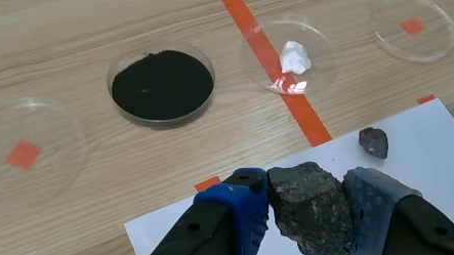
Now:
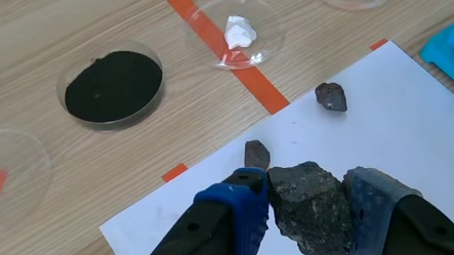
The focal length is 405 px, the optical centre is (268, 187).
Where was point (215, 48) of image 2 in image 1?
[268, 69]
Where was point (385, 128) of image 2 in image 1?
[420, 183]
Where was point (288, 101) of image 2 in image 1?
[330, 137]
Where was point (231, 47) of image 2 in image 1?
[284, 71]
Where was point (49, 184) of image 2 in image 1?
[81, 170]
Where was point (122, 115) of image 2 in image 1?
[167, 115]
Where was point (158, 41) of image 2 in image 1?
[213, 49]
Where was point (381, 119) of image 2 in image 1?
[417, 173]
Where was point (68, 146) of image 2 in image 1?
[107, 135]
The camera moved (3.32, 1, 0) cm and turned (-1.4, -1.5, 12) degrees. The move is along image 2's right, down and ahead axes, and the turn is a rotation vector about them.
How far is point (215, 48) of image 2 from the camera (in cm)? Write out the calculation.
In image 1: (268, 69)
Lens distortion: small
Corrected for the turn = (268, 69) rotated by (1.4, 1.5, -12) degrees = (253, 60)
Shift in x = 253 - 215 = 38 px
Pixels from centre = 253 - 268 = -15 px
Depth = (focal length * move right - pixels from centre * move ahead) / shift = (405 * 3.32 - (-15) * 0) / 38 = (1344.6 - 0) / 38 = 1344.6 / 38 = 35.4 cm
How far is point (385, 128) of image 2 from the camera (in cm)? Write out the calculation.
In image 1: (420, 183)
Lens distortion: small
Corrected for the turn = (420, 183) rotated by (1.4, 1.5, -12) degrees = (427, 140)
Shift in x = 427 - 385 = 42 px
Pixels from centre = 427 - 268 = 159 px
Depth = (focal length * move right - pixels from centre * move ahead) / shift = (405 * 3.32 - 159 * 0) / 42 = (1344.6 - 0) / 42 = 1344.6 / 42 = 32.0 cm
